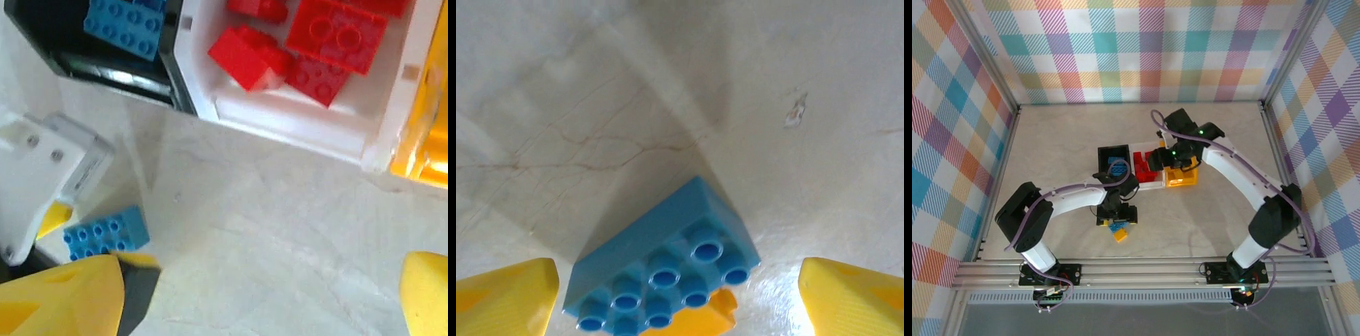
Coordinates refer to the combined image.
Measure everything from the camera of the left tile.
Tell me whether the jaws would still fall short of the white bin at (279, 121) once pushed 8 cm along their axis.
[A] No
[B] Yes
B
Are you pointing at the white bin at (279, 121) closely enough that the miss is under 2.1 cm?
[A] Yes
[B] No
B
